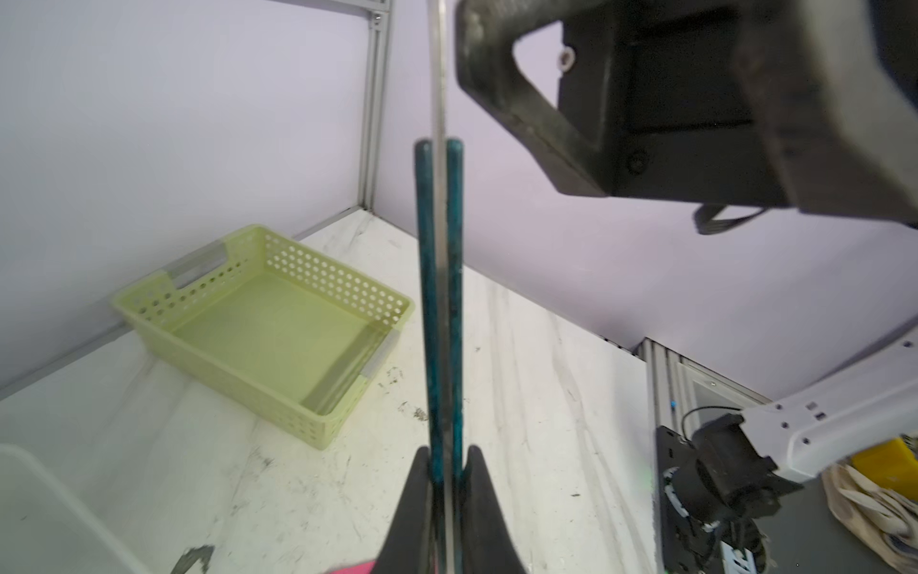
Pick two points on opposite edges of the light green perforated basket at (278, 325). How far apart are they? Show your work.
Physical size ≈ 22.0 cm
Edge pixels: (215, 388), (299, 243)
Size in pixels = √((299 - 215)² + (388 - 243)²) = 168 px
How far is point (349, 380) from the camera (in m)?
0.452
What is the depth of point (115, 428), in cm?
34.6
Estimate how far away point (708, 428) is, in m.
0.391
